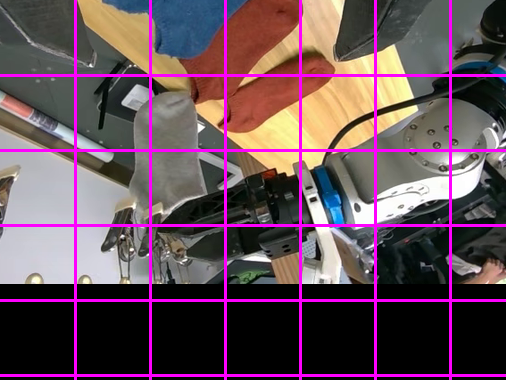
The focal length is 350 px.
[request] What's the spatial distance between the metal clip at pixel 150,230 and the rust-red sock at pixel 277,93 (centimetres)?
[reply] 28.3 cm
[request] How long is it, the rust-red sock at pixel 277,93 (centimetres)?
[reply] 19.1 cm
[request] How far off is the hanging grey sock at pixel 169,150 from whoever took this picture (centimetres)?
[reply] 39.7 cm
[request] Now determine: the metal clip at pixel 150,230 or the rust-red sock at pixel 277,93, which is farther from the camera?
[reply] the rust-red sock
